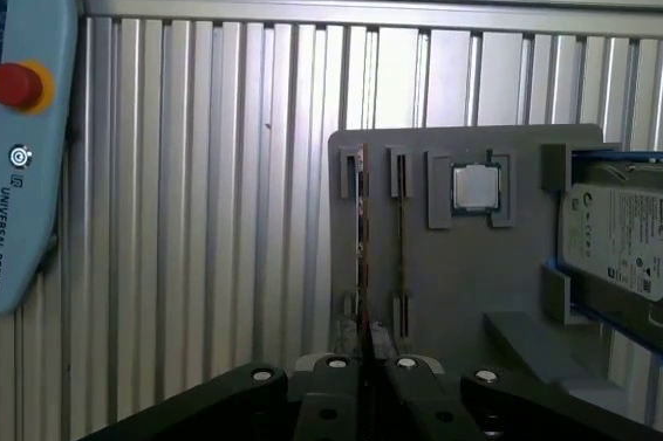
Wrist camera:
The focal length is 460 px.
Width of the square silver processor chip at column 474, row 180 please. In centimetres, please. The true width of the square silver processor chip at column 474, row 180 is 3.2 centimetres.
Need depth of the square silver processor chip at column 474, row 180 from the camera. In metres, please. The z-distance from the camera to the square silver processor chip at column 474, row 180 is 0.335 metres.
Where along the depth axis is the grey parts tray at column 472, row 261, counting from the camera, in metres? From the viewpoint of this photo, the grey parts tray at column 472, row 261 is 0.350 metres away.
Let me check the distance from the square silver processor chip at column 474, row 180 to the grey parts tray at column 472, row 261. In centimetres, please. Straight-line distance, the square silver processor chip at column 474, row 180 to the grey parts tray at column 472, row 261: 6.3 centimetres.
